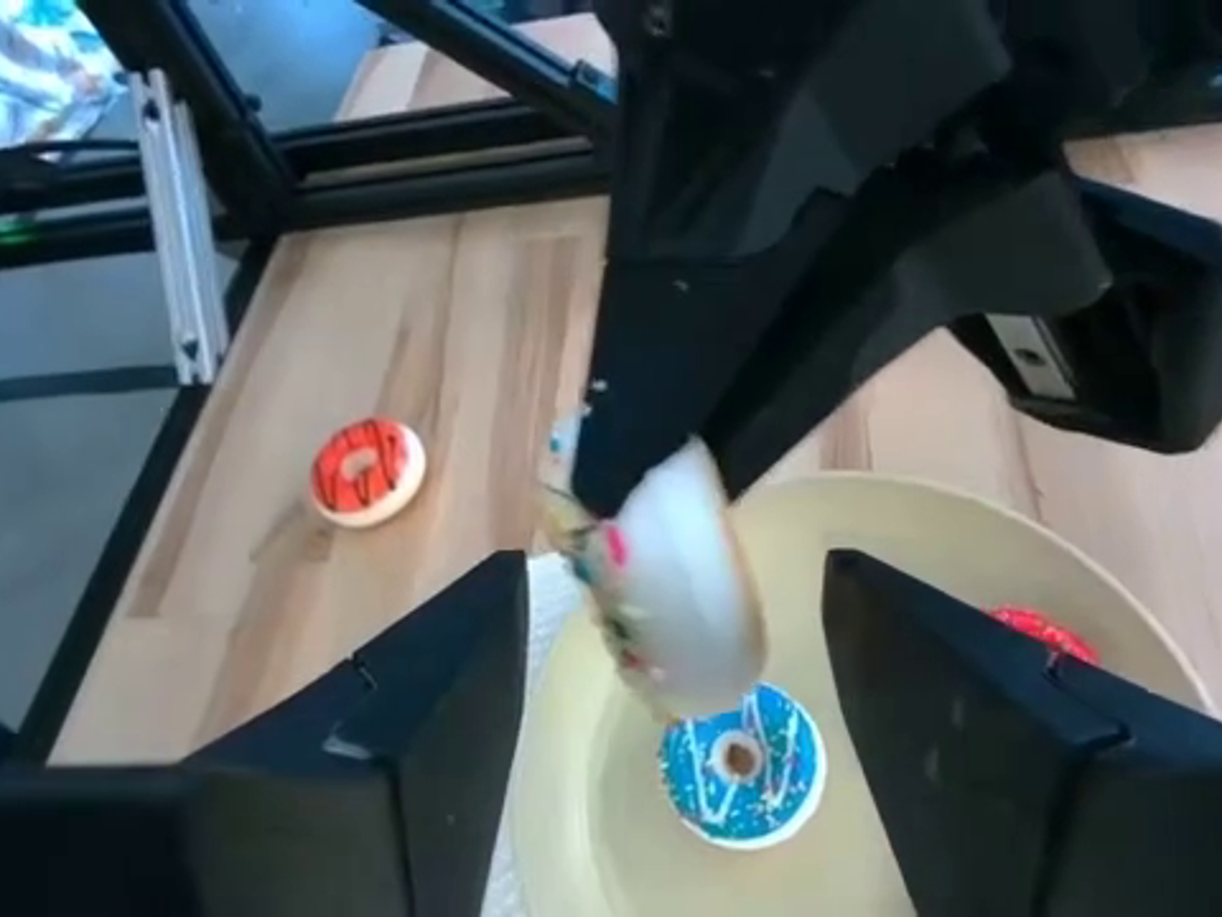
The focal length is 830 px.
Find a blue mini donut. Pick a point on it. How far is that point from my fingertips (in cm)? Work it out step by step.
Where the fingertips would meet: pixel (696, 602), depth ≈ 10.9 cm
Blue mini donut: pixel (747, 811), depth ≈ 23.7 cm
Ahead = object depth - fingertip depth = 23.7 - 10.9 = 12.8 cm
Right of the fingertips ≈ 2.7 cm
Down from the fingertips ≈ 8.2 cm
Distance = sqrt(ahead^2 + right^2 + down^2) = sqrt(12.8^2 + 2.7^2 + 8.2^2) = 15.4 cm
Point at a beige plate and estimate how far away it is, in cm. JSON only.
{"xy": [609, 857], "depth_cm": 25.3}
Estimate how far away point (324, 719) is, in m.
0.063
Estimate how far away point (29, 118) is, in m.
2.595
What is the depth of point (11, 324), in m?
1.865
